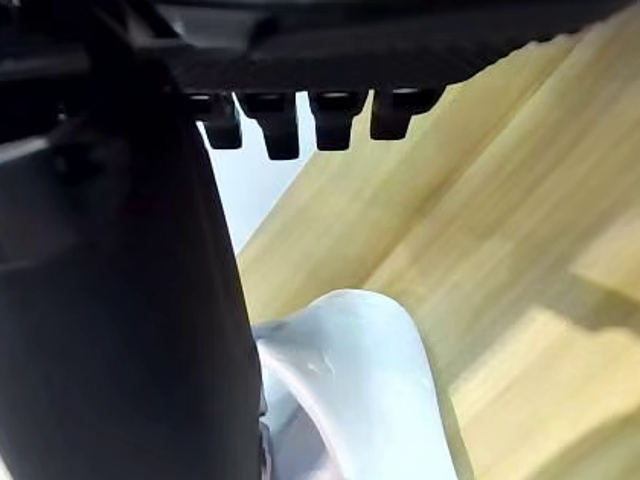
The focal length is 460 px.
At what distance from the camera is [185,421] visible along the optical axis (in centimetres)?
6.7

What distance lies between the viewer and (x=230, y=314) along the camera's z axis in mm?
76

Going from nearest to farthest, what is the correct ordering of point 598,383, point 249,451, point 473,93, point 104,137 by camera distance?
point 104,137 → point 249,451 → point 598,383 → point 473,93

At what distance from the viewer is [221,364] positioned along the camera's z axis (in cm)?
7.3

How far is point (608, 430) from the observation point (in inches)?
4.98

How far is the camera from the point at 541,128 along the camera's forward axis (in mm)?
191

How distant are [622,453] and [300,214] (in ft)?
0.521

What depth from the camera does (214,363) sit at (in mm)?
71

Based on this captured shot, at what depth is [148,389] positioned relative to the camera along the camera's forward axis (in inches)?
2.40

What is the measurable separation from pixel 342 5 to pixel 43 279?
0.046 metres

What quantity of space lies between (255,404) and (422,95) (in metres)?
0.073

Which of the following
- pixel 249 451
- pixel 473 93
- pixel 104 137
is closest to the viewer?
pixel 104 137

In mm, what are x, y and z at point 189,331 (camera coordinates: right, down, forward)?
(-19, 13, 65)

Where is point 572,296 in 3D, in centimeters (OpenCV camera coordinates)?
(7.4, 1.6, 14.4)

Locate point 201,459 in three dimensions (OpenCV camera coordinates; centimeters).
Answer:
(-1.8, 3.4, 7.1)

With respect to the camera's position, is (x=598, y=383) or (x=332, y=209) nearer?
(x=598, y=383)

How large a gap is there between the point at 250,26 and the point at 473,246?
0.522 ft

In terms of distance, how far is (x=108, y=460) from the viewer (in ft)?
0.200

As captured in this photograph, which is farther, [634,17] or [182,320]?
[634,17]

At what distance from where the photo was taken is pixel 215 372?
7.1 cm

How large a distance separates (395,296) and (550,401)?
0.312ft

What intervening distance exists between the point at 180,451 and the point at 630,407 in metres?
0.114

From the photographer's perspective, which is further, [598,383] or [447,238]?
[447,238]
